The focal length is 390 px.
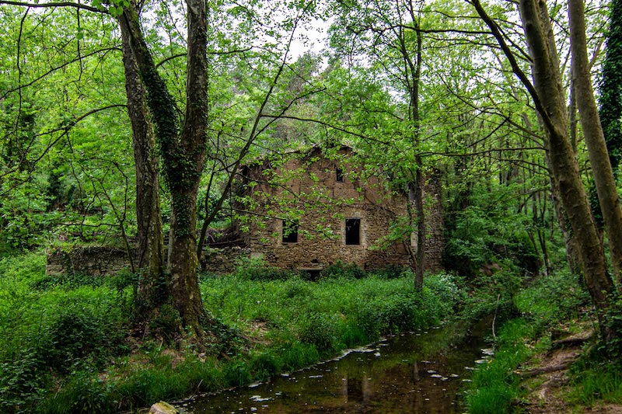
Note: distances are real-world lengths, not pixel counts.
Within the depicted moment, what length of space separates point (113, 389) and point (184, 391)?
1.01 metres

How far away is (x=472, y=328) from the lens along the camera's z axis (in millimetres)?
10609

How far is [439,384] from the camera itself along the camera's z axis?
20.3 feet

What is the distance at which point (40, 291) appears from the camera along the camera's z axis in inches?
400

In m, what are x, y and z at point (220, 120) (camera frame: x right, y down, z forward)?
(-2.28, -2.17, 9.84)

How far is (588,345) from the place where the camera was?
4891 millimetres

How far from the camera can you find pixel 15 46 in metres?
8.16

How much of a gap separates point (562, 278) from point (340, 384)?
18.5 feet

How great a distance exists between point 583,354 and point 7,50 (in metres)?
11.1

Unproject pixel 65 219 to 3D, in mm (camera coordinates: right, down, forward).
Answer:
(-5355, 272, 8539)

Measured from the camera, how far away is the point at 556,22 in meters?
10.2

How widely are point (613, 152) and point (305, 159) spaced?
41.8 ft

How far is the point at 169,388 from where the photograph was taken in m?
5.62

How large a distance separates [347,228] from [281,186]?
12.4 m

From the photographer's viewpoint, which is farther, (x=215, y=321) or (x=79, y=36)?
(x=215, y=321)

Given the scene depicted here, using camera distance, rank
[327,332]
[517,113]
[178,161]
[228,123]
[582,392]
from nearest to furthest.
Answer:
[582,392] → [178,161] → [327,332] → [228,123] → [517,113]

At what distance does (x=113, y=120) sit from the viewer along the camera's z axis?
1066cm

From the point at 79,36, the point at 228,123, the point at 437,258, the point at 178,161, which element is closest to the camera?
the point at 79,36

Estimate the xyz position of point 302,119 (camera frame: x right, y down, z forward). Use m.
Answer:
(-0.16, -1.67, 7.45)

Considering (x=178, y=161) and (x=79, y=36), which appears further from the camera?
(x=178, y=161)

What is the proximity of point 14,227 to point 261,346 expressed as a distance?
5145 millimetres

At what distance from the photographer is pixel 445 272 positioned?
67.2ft

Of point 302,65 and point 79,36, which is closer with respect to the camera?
point 79,36
